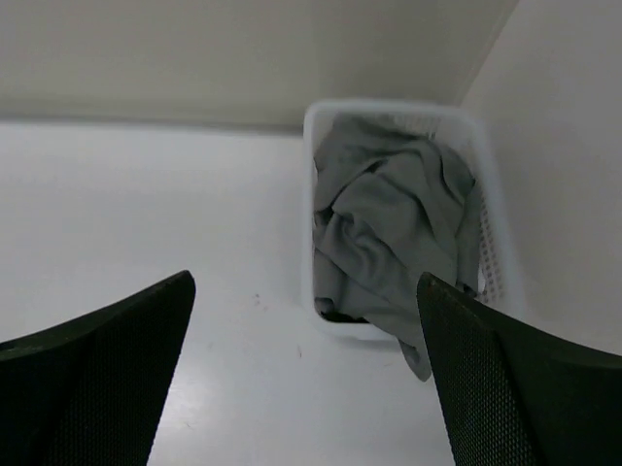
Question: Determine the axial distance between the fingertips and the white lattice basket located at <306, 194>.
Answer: 27.4cm

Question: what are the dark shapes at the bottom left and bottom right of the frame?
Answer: the gripper's fingers

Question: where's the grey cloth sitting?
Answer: in the white basket, partly hanging out

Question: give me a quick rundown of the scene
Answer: Looking down at a white surface with a white plastic basket near the wall on the right. A crumpled dark grey cloth is in the basket, with one end draped over the near edge. Two dark gripper fingers show at the bottom of the frame.

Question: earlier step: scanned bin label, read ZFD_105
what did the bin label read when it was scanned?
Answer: The bin label read ZFD_105.

